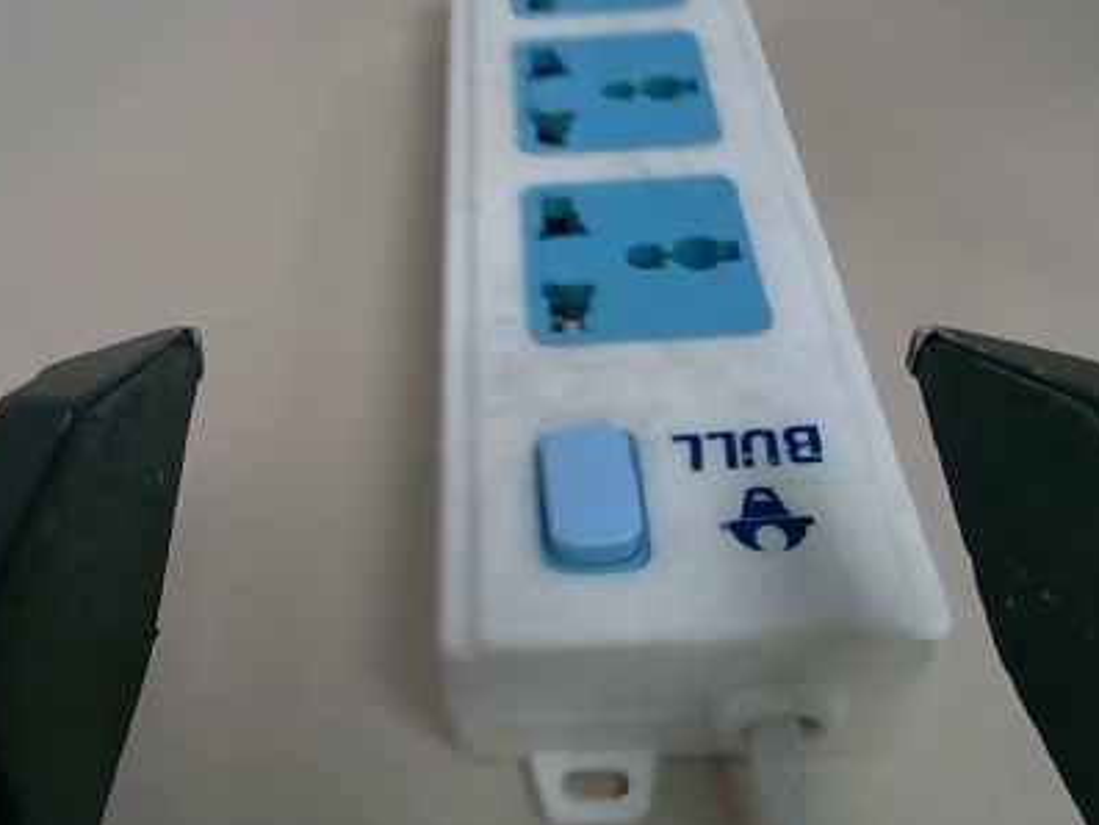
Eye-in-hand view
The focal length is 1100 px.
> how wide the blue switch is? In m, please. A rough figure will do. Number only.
0.01
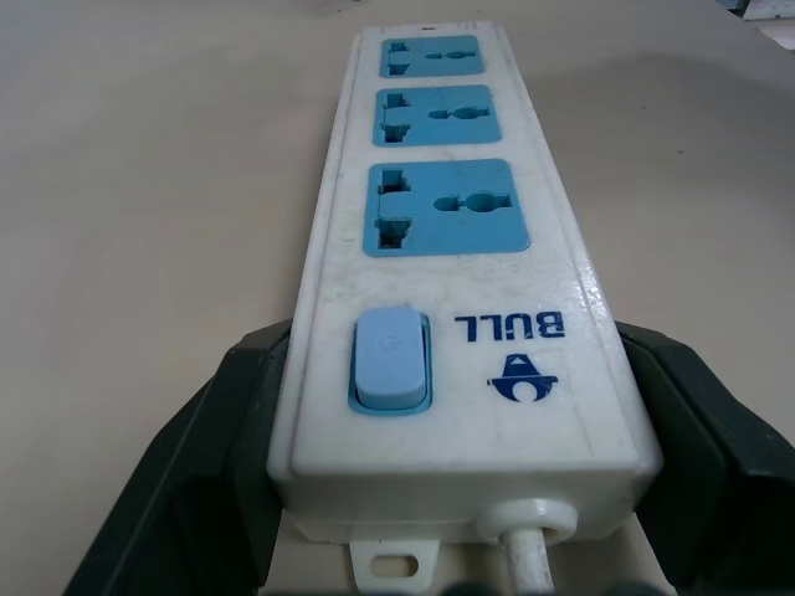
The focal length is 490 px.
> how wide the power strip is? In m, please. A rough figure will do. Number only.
0.06
